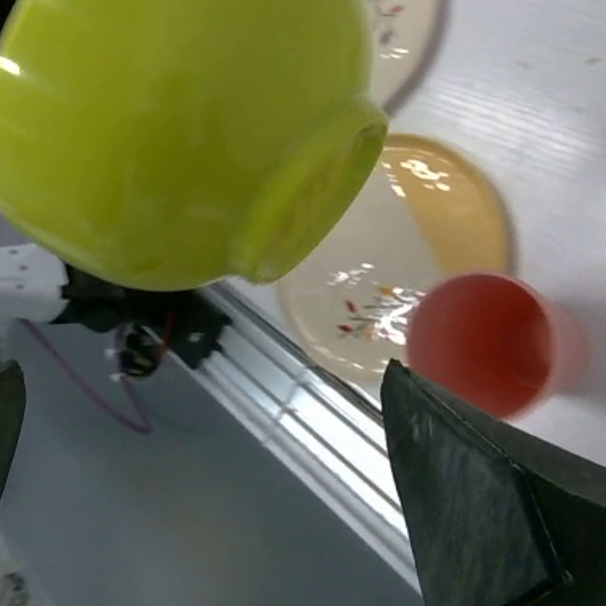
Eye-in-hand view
the plate at x=425, y=220 offset left or right: 165 mm right
left or right the pink cup at x=486, y=335: Right
